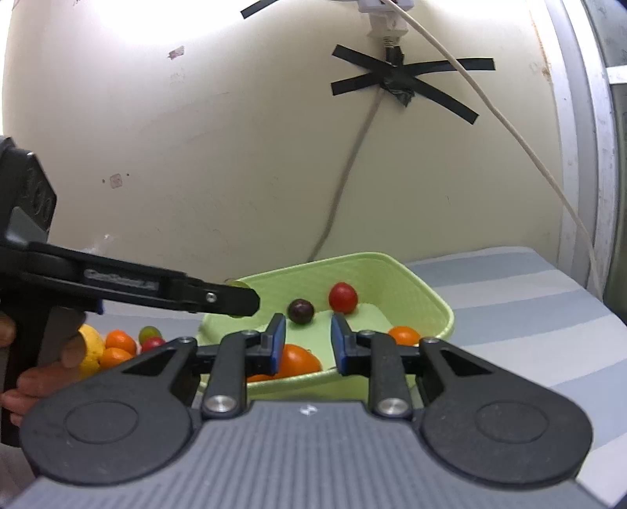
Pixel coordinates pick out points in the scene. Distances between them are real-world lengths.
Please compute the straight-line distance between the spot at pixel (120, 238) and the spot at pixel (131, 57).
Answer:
About 13.3 inches.
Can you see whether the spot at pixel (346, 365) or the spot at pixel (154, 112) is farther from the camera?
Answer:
The spot at pixel (154, 112).
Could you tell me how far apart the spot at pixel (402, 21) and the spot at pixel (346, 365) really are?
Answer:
About 14.4 inches.
